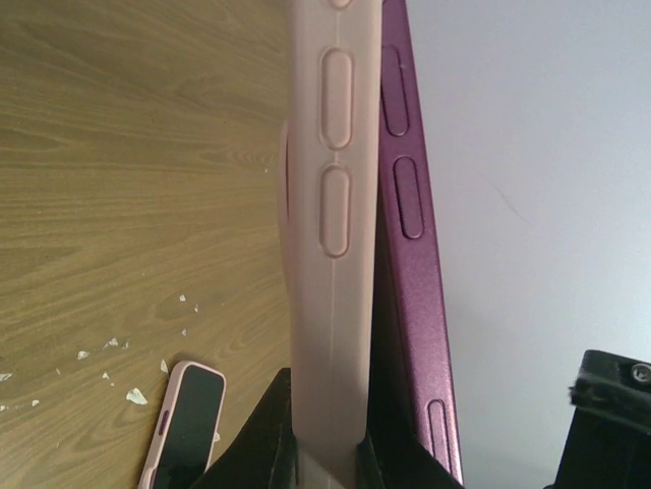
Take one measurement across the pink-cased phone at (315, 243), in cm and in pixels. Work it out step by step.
Actual size: about 1.3 cm
Edge pixels: (281, 242), (374, 245)
Size in the image = sqrt((374 - 281)^2 + (245 - 242)^2) = 93 px
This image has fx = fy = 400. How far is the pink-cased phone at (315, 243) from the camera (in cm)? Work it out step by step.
Distance = focal length * actual size / size in the image = 400 * 1.3 / 93 = 5.6 cm
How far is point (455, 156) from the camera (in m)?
0.64
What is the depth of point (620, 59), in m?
0.55
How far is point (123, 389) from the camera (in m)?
0.30
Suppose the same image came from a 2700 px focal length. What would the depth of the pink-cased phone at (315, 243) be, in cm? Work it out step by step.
Distance = focal length * actual size / size in the image = 2700 * 1.3 / 93 = 37.7 cm
